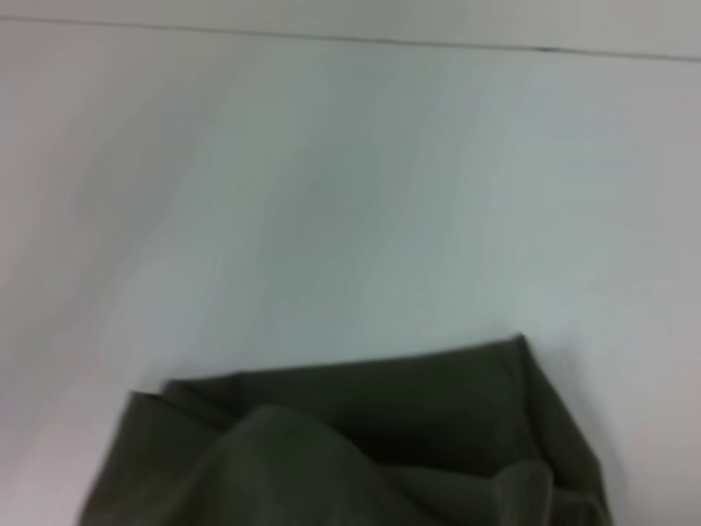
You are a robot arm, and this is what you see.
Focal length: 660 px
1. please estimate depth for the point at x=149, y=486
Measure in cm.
33.6
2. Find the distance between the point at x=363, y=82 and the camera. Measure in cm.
44.1
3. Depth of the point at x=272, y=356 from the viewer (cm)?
37.4
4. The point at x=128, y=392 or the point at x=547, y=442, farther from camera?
point at x=128, y=392
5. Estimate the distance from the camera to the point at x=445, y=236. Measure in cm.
37.3
